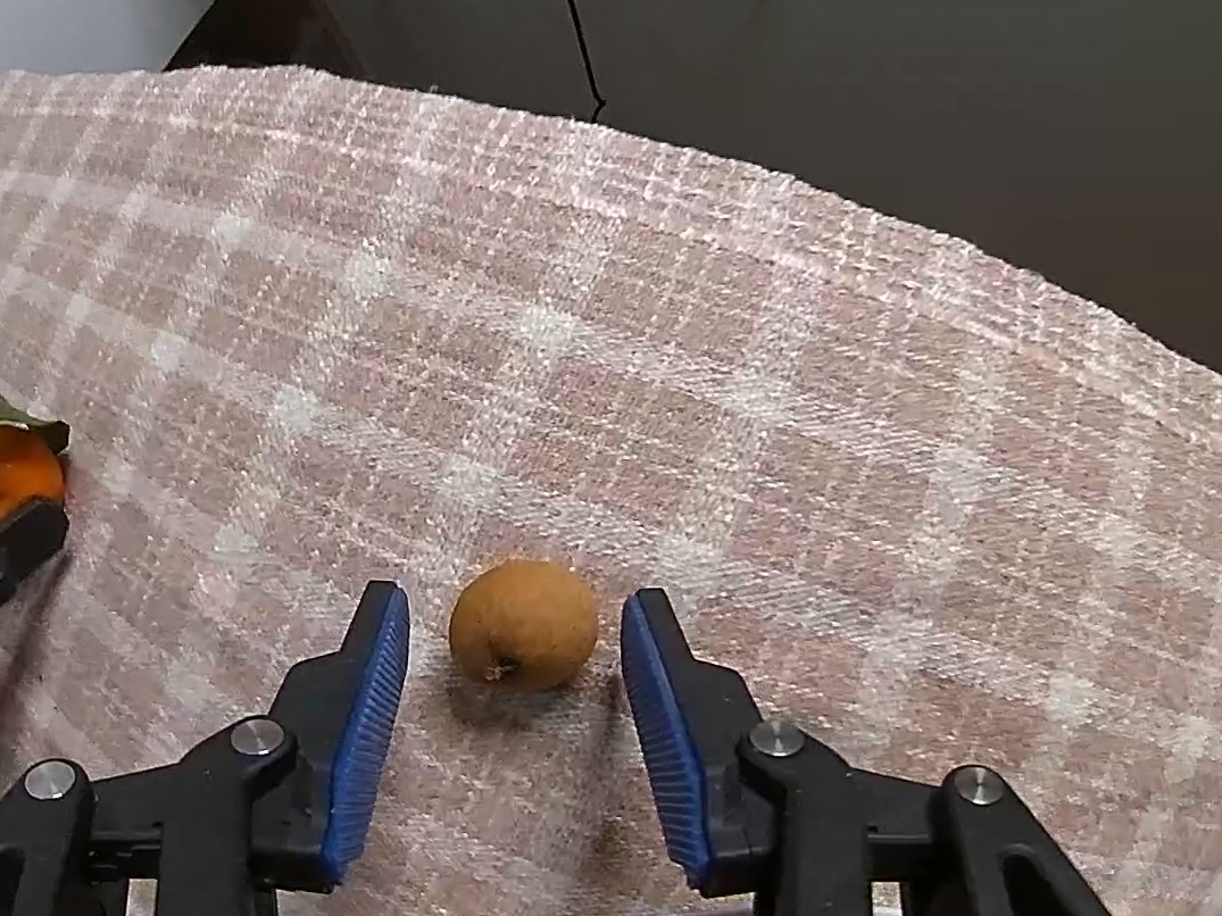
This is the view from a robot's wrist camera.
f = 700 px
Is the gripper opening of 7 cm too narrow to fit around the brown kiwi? No
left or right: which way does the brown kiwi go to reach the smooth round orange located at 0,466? Left
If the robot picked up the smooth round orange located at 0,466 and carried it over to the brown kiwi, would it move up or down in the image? Down
